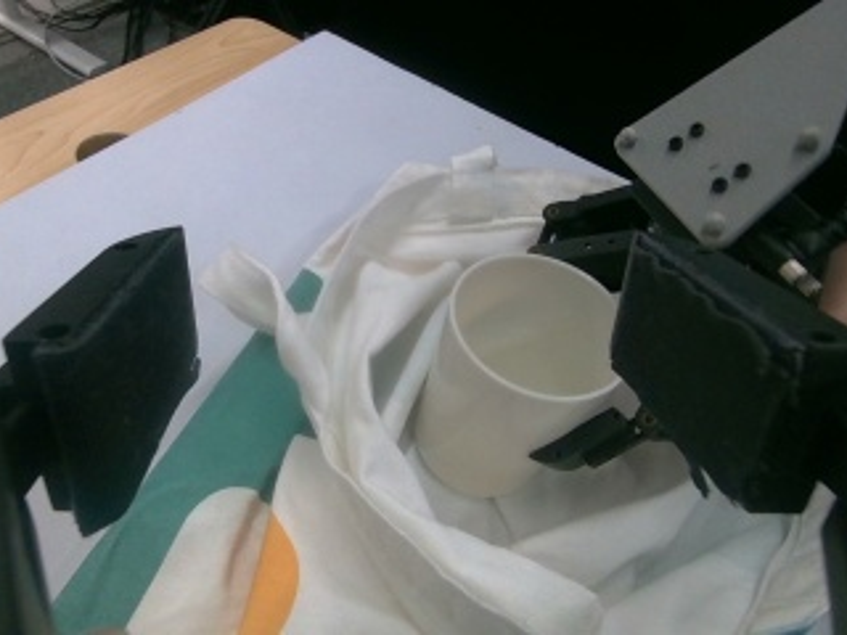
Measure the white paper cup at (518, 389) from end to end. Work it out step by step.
True size ≈ 11.3 cm
Edges: (486, 497), (557, 261)
Size in the image = √((557 - 486)² + (497 - 261)²) = 246 px
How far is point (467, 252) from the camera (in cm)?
30.4
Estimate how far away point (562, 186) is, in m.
0.317
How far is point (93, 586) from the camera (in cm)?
21.7
